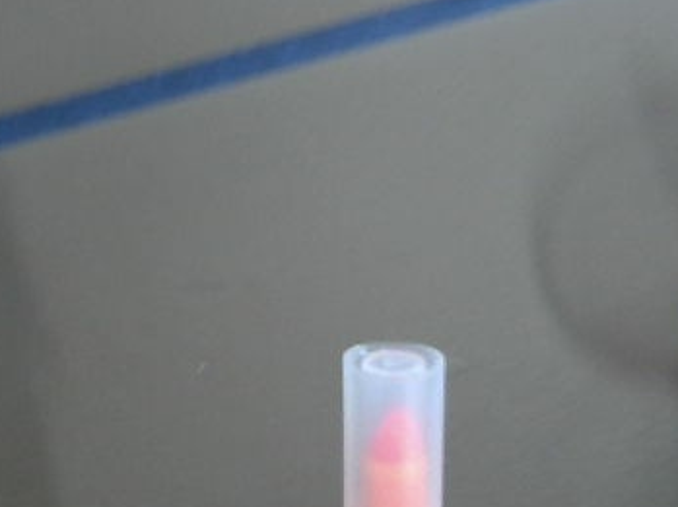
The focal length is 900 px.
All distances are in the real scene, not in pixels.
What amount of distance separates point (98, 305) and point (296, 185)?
0.072m

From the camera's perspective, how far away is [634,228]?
0.305 m

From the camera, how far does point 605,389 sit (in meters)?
0.306

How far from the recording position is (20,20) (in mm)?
272

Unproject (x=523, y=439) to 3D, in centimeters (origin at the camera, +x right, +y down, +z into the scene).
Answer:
(6.0, 6.1, 30.2)

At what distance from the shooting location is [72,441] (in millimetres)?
279

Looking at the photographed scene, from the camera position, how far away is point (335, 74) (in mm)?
288

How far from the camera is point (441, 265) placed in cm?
29.6

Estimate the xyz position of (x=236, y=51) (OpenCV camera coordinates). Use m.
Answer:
(-0.033, -0.064, 0.283)

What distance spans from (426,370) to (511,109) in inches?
7.02

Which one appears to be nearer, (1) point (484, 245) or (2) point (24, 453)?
(2) point (24, 453)

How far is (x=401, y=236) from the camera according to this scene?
293 millimetres

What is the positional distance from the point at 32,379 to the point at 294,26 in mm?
136

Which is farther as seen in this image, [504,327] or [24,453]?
[504,327]

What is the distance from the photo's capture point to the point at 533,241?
300 mm

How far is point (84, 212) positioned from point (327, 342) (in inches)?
3.39

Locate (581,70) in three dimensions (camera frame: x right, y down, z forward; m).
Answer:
(0.082, -0.061, 0.301)

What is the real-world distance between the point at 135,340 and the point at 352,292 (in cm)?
7.0

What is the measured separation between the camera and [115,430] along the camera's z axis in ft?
0.923

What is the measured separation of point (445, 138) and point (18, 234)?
138mm
